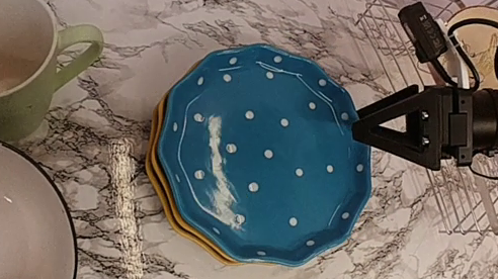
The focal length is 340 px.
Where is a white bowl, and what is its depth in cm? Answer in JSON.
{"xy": [16, 255], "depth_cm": 19.1}
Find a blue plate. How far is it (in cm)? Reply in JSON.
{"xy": [268, 171], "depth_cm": 29.0}
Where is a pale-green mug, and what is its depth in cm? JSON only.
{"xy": [9, 42], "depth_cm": 18.7}
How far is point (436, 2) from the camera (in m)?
0.691
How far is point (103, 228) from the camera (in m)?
0.238
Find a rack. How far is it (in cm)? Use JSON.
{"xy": [475, 204], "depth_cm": 57.4}
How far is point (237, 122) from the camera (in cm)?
29.2
